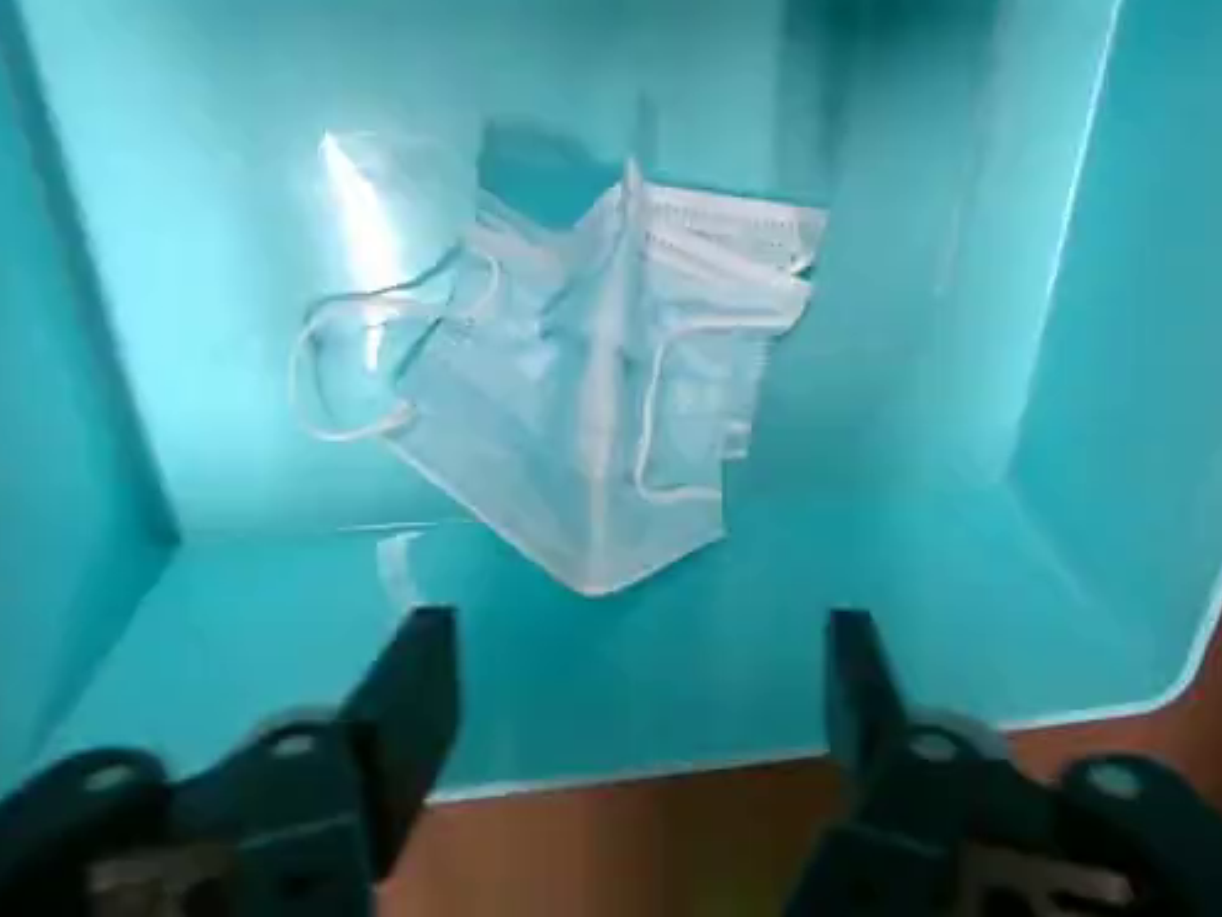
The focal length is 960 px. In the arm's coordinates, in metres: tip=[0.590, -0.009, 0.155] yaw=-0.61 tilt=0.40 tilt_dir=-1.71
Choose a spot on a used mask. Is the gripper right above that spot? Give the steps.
Used mask: at (607, 361)
Where the gripper would land: (589, 332)
Gap right in the picture ≈ 0.004 m
Gap up in the picture ≈ -0.006 m
Picture right, in the arm's axes = (cos(yaw), sin(yaw)) = (cos(-0.61), sin(-0.61)) = (0.820, -0.573)
Picture up, in the arm's axes = (-sin(yaw), cos(yaw)) = (0.573, 0.820)
Move = gap right × picture right + gap up × picture up = 0.004 × (0.820, -0.573) + (-0.006) × (0.573, 0.820) = (0.000, -0.007) m
Goal = tip + move = (0.590, -0.009) + (0.000, -0.007) = (0.590, -0.016) m
Length of the move = √(0.000² + (-0.007)²) = 0.007 m
Lined up (within 0.02 m)? 0.007 < 0.02, so yes
